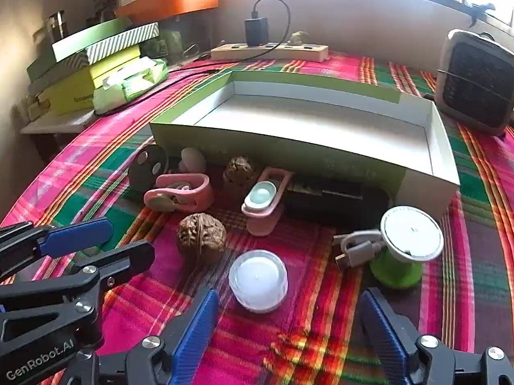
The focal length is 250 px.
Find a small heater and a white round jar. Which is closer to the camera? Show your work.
Small heater: at (479, 80), depth ≈ 20.4 cm
White round jar: at (259, 280), depth ≈ 11.2 cm
Depths: 11.2 < 20.4
Closer: white round jar
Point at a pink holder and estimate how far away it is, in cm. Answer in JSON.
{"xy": [262, 225], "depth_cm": 14.7}
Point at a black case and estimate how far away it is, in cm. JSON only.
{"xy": [336, 199], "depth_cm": 14.1}
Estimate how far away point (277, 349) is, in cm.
10.7
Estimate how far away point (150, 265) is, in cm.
12.8
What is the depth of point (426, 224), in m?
0.113
